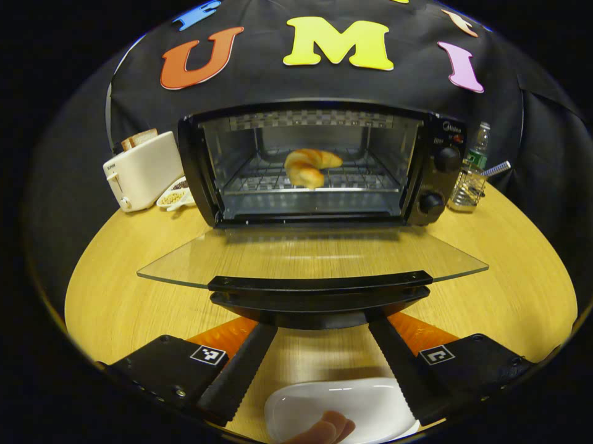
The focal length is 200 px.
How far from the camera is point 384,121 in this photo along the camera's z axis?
0.163m

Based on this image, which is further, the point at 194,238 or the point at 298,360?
the point at 194,238

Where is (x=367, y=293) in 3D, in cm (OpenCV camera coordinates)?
(3.7, 4.3, 9.3)

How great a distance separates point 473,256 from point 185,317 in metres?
0.389

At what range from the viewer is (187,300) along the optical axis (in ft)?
0.616

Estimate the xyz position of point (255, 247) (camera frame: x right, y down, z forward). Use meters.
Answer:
(-0.055, 0.038, 0.256)

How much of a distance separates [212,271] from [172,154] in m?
0.418

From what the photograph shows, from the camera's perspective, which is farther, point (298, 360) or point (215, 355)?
point (298, 360)

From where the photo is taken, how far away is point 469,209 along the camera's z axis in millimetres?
282

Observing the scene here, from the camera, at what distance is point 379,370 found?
112 millimetres

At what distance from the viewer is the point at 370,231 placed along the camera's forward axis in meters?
0.266

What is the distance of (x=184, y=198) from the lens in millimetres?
363

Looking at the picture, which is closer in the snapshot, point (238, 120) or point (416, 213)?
point (238, 120)

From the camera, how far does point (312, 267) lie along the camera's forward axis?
0.222m

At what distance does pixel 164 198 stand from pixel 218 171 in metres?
0.243

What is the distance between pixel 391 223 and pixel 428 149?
123mm

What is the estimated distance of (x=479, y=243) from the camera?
0.214 meters

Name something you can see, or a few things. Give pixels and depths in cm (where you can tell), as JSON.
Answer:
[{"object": "golden croissant", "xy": [311, 164]}, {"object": "cream toaster", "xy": [141, 169]}, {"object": "wire holder", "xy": [467, 185]}, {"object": "black electric oven", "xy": [438, 179], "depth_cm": 19.0}, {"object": "white plate", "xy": [335, 404]}]
